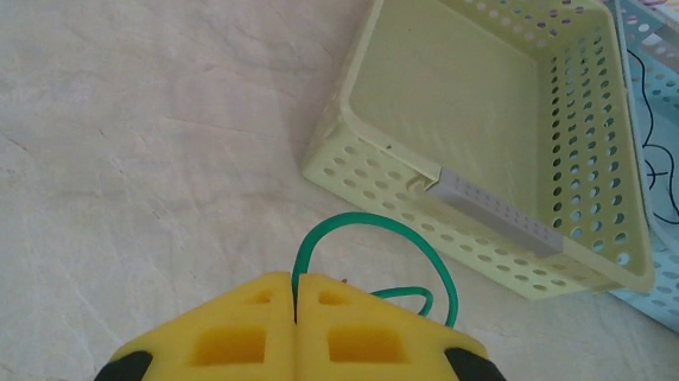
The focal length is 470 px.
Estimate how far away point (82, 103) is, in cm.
27.8
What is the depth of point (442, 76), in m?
0.412
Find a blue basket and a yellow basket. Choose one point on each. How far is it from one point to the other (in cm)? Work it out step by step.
Blue basket: at (648, 32), depth ≈ 46.6 cm
Yellow basket: at (474, 125), depth ≈ 39.5 cm
Gap in the image plane ≈ 22.6 cm
Depth gap = 46.6 - 39.5 = 7.1 cm
Total distance = √(gap in the image plane² + depth gap²) = √(22.6² + 7.1²) = 23.7 cm
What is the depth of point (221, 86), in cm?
32.3
